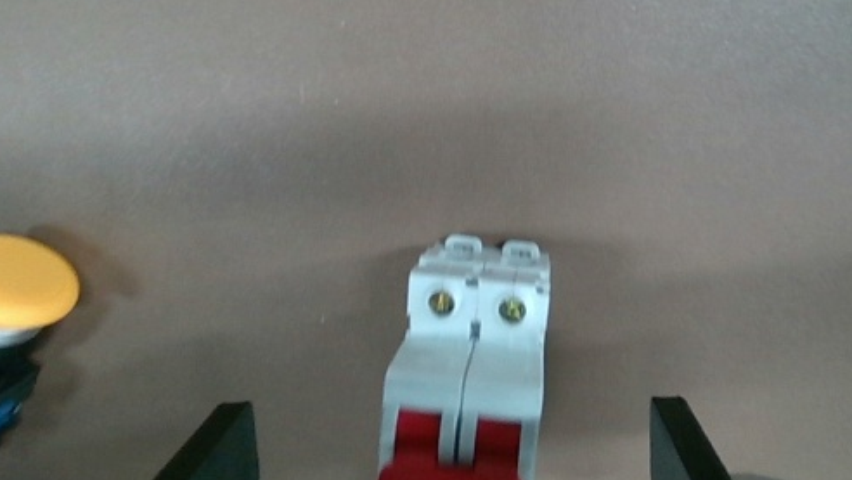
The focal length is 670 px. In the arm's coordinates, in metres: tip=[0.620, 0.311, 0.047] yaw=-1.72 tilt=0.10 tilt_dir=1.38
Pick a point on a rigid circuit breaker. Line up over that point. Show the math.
Rigid circuit breaker: pixel (463, 415)
Where the gripper would land: (453, 411)
Offset right in the image ≈ 0.005 m
Offset up in the image ≈ 0.007 m
Image right, in the arm's axes = (cos(yaw), sin(yaw)) = (cos(-1.72), sin(-1.72)) = (-0.149, -0.989)
Image up, in the arm's axes = (-sin(yaw), cos(yaw)) = (0.989, -0.149)
Move = offset right × image right + offset up × image up = 0.005 × (-0.149, -0.989) + 0.007 × (0.989, -0.149) = (0.006, -0.006) m
Target = tip + move = (0.620, 0.311) + (0.006, -0.006) = (0.626, 0.305) m
Length of the move = √(0.006² + (-0.006)²) = 0.008 m
Lined up before moving (within 0.02 m)? 0.008 < 0.02, so yes
